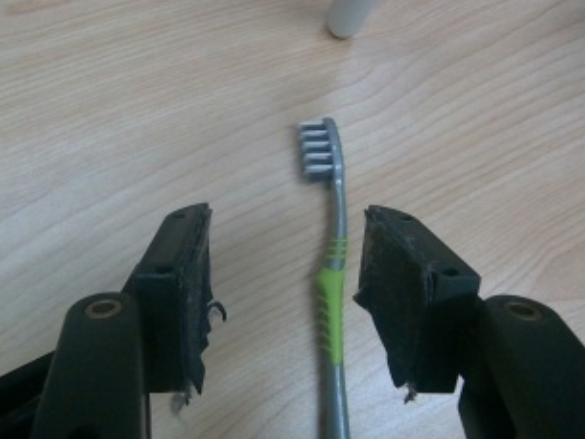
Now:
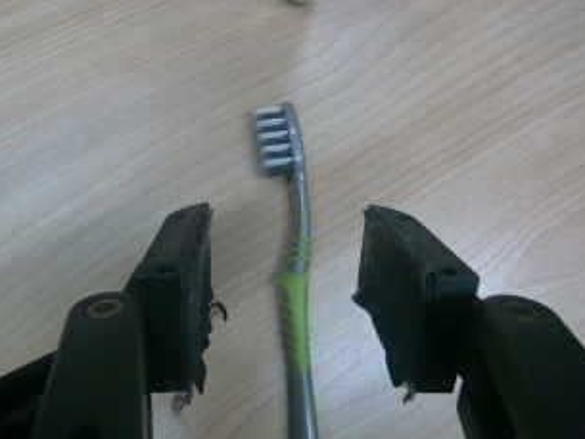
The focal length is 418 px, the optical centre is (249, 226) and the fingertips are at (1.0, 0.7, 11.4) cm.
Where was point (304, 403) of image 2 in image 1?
[336, 399]
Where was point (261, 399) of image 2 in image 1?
[293, 394]
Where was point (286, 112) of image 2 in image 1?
[328, 125]
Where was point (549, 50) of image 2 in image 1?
[559, 95]
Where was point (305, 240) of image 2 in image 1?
[342, 240]
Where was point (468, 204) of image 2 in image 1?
[490, 222]
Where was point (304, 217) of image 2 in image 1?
[341, 220]
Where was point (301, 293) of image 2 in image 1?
[337, 289]
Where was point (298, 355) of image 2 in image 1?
[333, 350]
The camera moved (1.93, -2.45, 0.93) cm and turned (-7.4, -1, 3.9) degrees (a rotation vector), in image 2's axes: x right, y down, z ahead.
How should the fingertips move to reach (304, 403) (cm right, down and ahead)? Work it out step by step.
Match in image 1: (336, 399)
Lens distortion: small
Corrected for the turn = (336, 399) rotated by (7.4, 1, -3.9) degrees = (349, 333)
Parallax in y = 333 - 403 = -70 px
Pixels from centre = 333 - 226 = 107 px
Depth = (focal length * move down - pixels from centre * move ahead) / parallax = (418 * (-2.45) - 107 * 0.93) / (-70) = (-1024.1 - 99.51) / (-70) = -1123.61 / (-70) = 16.1 cm
Right of the camera = (x - centre x) * depth / focal length = (304 - 249) * 16.1 / 418 = 2.1 cm
Down from the camera = (y - centre y) * depth / focal length = (403 - 226) * 16.1 / 418 = 6.8 cm
Offset = (right, down, depth) - fingertips = (2.1, 6.8, 16.1) - (1.0, 0.7, 11.4) = (1.1, 6.1, 4.7) cm
Is that point where the fingertips would close? no
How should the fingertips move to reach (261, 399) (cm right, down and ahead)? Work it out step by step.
Match in image 1: (293, 394)
Lens distortion: small
Corrected for the turn = (293, 394) rotated by (7.4, 1, -3.9) degrees = (308, 331)
Parallax in y = 331 - 399 = -68 px
Pixels from centre = 331 - 226 = 105 px
Depth = (focal length * move down - pixels from centre * move ahead) / parallax = (418 * (-2.45) - 105 * 0.93) / (-68) = (-1024.1 - 97.65) / (-68) = -1121.75 / (-68) = 16.5 cm
Right of the camera = (x - centre x) * depth / focal length = (261 - 249) * 16.5 / 418 = 0.5 cm
Down from the camera = (y - centre y) * depth / focal length = (399 - 226) * 16.5 / 418 = 6.8 cm
Offset = (right, down, depth) - fingertips = (0.5, 6.8, 16.5) - (1.0, 0.7, 11.4) = (-0.5, 6.1, 5.1) cm
Is that point where the fingertips would close? no
